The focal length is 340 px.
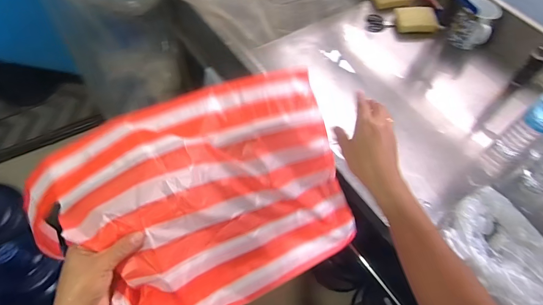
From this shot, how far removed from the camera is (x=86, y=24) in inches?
50.15

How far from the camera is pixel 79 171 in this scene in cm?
46.8

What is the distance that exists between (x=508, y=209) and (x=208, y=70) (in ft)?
3.183

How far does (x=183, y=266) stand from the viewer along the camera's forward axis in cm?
44.6

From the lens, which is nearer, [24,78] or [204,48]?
[204,48]

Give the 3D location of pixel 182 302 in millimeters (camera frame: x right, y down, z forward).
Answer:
(-111, 188, 435)

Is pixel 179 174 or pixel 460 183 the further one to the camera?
pixel 460 183

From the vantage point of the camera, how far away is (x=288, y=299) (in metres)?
1.313

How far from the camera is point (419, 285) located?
420 mm

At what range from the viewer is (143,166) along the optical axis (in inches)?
18.16

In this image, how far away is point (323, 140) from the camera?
600 mm

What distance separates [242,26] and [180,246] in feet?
2.232

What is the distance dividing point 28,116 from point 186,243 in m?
1.756

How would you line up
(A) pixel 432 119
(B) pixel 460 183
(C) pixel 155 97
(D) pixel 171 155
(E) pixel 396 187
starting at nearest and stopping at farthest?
(E) pixel 396 187 → (D) pixel 171 155 → (B) pixel 460 183 → (A) pixel 432 119 → (C) pixel 155 97

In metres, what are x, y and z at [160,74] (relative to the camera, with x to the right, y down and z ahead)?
(-0.457, -0.324, 1.441)

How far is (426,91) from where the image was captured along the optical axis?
3.269 feet

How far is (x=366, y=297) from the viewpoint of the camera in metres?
1.091

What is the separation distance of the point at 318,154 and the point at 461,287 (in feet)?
0.973

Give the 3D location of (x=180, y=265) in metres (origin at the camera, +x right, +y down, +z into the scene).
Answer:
(-0.115, 0.145, 0.443)

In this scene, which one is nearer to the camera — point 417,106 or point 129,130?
point 129,130

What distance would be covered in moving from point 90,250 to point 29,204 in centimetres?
15.7

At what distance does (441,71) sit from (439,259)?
70.0cm

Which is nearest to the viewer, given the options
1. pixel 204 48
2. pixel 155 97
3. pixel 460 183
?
pixel 460 183
